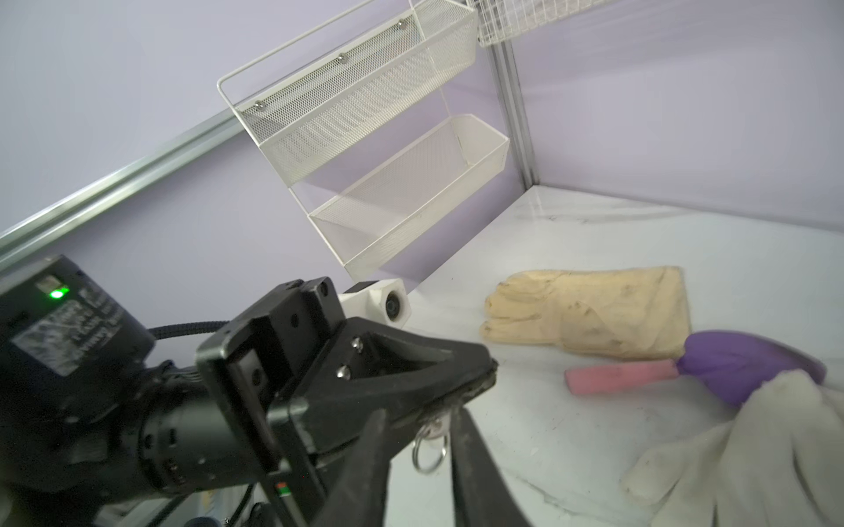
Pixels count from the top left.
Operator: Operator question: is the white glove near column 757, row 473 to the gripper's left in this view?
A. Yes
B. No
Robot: B
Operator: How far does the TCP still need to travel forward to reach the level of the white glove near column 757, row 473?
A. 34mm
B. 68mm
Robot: B
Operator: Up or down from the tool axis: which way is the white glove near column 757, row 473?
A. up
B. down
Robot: B
